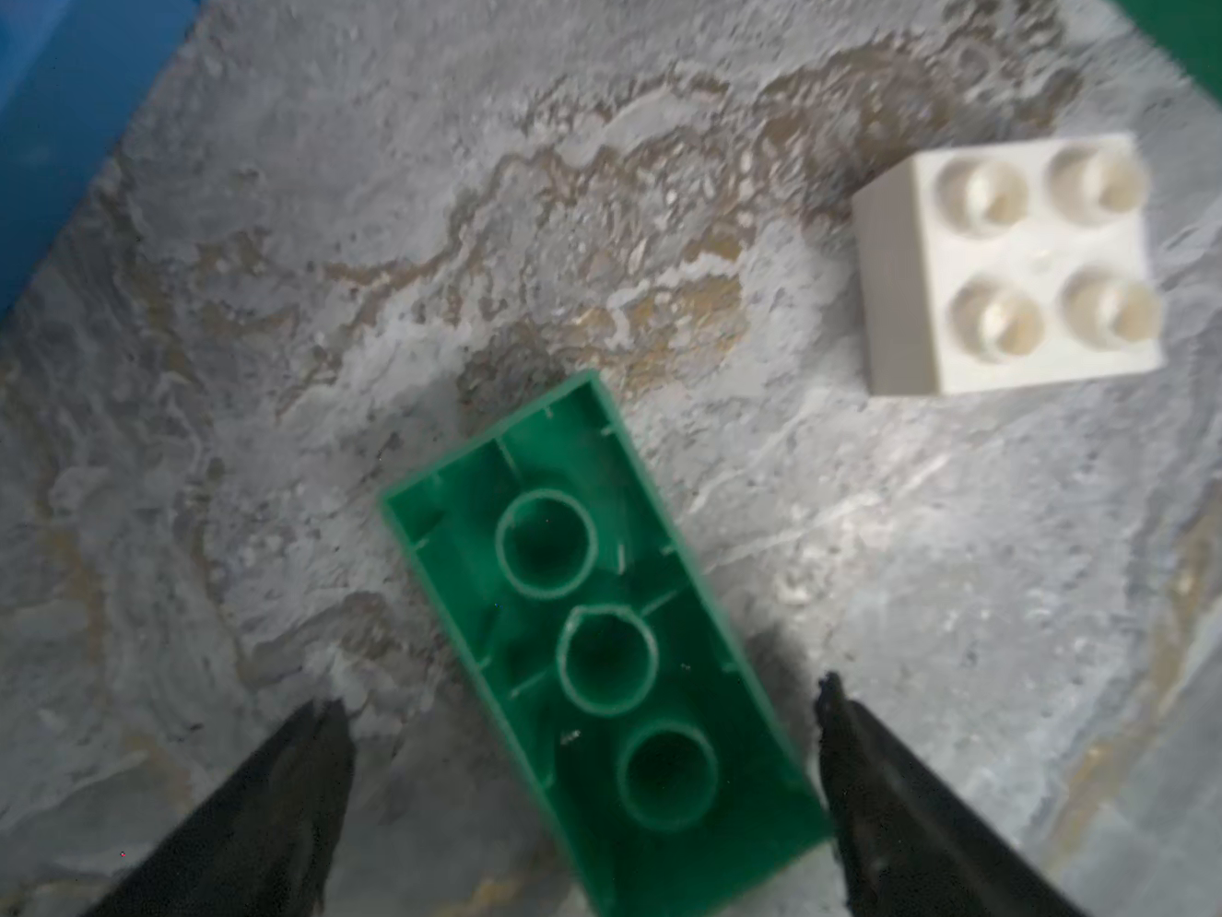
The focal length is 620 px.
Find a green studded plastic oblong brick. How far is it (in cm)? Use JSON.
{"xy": [618, 686], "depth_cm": 8.7}
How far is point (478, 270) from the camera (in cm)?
10.1
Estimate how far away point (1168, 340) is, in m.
0.10
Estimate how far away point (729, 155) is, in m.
0.10
